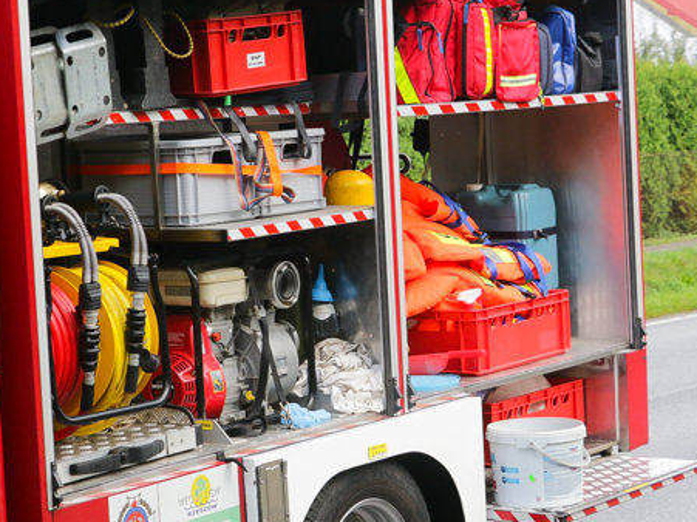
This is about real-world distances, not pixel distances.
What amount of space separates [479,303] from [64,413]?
2.42m

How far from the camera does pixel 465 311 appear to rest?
639 centimetres

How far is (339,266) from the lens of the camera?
592cm

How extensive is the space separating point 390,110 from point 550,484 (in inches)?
66.8

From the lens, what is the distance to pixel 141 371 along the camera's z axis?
4.85 meters

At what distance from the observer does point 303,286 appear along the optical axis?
5.80m

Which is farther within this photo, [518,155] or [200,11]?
[518,155]

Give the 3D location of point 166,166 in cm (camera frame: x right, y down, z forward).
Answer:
(-61, -32, 533)

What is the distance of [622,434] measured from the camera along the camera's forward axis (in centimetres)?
721

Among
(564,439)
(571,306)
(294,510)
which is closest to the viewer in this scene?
(294,510)

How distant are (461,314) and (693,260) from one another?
622 inches

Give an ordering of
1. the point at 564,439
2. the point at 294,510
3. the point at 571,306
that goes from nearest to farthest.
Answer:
1. the point at 294,510
2. the point at 564,439
3. the point at 571,306

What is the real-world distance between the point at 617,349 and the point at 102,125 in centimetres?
307

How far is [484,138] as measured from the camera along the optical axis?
794 cm

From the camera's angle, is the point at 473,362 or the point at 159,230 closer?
the point at 159,230

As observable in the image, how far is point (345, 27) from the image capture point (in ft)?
20.8

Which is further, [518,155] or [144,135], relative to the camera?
[518,155]

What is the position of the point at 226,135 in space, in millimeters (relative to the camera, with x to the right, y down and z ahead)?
(-434, -448, 5616)

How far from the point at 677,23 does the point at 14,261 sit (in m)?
73.6

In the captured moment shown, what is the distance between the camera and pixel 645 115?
2642 cm

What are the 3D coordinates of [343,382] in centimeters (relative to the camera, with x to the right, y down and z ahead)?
(-2, 44, 581)

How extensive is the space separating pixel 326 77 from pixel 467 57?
0.59 m

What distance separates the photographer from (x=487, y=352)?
644 centimetres
